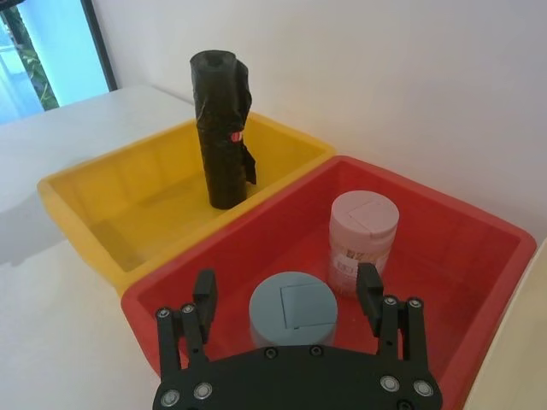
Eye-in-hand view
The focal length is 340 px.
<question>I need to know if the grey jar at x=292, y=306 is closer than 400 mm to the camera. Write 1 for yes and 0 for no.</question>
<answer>1</answer>
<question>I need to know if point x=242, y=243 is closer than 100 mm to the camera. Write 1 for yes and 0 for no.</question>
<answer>0</answer>
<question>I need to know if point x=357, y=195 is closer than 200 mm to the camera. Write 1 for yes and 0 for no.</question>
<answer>0</answer>
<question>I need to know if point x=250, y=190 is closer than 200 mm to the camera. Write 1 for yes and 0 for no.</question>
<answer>0</answer>
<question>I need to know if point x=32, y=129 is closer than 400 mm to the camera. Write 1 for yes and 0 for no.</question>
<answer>0</answer>
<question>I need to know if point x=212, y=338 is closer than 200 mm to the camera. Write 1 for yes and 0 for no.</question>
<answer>0</answer>
